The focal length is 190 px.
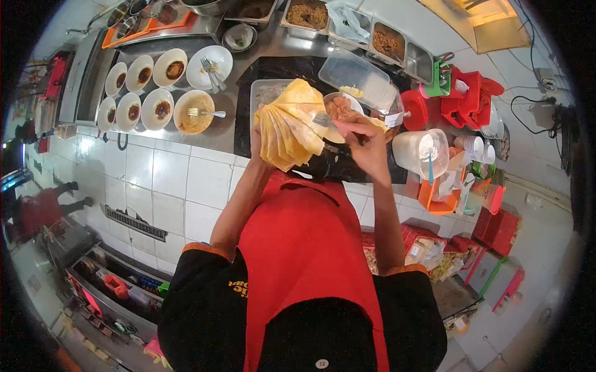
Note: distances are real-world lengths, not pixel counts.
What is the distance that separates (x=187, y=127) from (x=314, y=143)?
485mm

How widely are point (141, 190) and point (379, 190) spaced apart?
197.8cm

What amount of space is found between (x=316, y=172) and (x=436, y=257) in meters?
1.871

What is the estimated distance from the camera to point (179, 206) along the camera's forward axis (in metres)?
1.514

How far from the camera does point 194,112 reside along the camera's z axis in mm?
560

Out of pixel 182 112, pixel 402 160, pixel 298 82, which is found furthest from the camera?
pixel 402 160

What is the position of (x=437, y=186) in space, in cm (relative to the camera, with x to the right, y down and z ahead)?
(60.5, -0.2, 64.6)

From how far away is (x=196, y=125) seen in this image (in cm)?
58.7

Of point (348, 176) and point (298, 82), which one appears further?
point (348, 176)

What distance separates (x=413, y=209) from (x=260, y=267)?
1.990m

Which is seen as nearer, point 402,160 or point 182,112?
point 182,112

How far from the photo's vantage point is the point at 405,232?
1.770 meters

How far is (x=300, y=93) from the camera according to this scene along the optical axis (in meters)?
0.319

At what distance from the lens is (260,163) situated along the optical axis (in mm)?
386

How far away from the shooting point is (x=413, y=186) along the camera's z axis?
74.3cm

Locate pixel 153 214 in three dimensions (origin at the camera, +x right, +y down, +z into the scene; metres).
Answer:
(-1.370, 0.268, 1.492)

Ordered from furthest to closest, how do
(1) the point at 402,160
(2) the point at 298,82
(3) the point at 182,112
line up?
1. (1) the point at 402,160
2. (3) the point at 182,112
3. (2) the point at 298,82

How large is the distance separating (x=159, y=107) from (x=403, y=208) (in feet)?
6.907

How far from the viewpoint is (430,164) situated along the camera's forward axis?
544 mm

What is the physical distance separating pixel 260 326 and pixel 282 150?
0.276 m

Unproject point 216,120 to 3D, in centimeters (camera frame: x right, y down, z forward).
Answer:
(-27.3, -23.2, 60.4)

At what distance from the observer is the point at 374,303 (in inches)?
8.98

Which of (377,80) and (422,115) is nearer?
(377,80)
